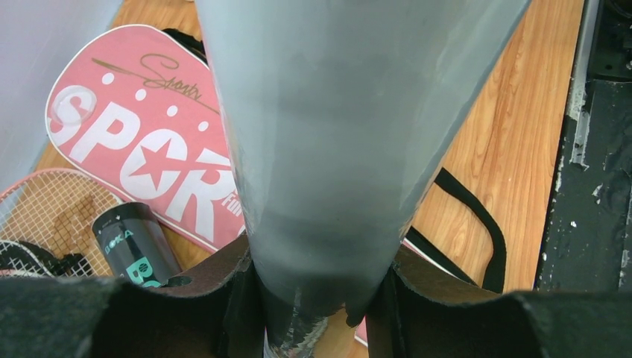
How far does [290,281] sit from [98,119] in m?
0.530

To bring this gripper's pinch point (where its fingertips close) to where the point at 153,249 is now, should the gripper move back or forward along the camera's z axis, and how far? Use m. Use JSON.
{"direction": "forward", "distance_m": 0.205}

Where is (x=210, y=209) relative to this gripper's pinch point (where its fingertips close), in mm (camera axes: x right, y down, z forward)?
(-135, 17, 245)

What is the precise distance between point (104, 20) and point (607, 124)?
0.769m

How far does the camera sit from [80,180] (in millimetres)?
467

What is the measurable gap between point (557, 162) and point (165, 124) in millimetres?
493

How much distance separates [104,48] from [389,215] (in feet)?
2.032

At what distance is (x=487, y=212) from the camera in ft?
1.085

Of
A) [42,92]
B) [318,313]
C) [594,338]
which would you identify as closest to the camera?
[594,338]

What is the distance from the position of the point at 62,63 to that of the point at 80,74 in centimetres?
6.1

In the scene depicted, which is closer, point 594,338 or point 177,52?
point 594,338

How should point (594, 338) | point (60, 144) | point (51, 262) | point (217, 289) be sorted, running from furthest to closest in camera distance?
point (60, 144), point (51, 262), point (217, 289), point (594, 338)

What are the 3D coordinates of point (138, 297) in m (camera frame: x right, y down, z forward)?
(-0.023, 0.015, 0.040)

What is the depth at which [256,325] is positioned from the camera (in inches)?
4.16

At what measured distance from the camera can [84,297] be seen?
0.109ft

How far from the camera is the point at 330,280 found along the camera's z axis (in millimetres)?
78

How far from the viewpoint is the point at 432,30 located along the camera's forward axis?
0.135 feet

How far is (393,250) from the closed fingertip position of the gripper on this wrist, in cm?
7.1

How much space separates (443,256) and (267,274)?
288mm

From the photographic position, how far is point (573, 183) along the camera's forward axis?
32.9 cm

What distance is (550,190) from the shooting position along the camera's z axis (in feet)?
1.094

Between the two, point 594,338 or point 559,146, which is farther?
point 559,146

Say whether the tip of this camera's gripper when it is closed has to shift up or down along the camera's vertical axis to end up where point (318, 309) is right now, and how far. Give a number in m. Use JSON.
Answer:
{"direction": "down", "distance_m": 0.018}

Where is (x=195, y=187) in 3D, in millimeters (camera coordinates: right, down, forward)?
(-162, 7, 412)

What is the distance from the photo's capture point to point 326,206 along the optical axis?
0.198 ft

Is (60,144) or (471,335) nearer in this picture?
(471,335)

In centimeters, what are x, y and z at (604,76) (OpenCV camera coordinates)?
(31.0, -11.6, 34.9)
